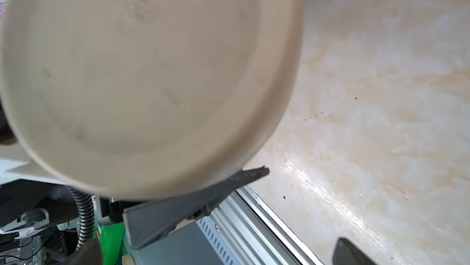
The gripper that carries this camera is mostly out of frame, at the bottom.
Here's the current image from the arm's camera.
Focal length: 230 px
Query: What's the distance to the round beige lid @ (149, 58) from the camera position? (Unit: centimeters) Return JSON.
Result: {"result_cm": 5.4}
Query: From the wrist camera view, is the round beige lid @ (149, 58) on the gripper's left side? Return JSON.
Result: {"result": true}
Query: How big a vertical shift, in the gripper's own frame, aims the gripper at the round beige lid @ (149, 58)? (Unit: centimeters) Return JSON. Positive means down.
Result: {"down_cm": -7.6}
